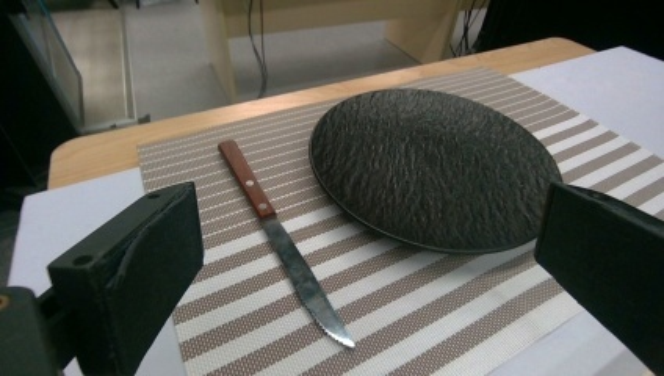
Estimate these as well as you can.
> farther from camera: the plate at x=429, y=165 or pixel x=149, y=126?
pixel x=149, y=126
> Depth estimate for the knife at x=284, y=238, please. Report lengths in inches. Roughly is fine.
about 9 inches
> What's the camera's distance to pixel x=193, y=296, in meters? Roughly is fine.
about 0.21 meters
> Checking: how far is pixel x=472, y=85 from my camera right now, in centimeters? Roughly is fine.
about 43 centimeters
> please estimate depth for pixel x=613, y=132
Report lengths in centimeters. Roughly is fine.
about 37 centimeters
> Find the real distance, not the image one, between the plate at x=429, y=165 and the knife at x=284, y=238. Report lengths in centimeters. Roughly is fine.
about 15 centimeters
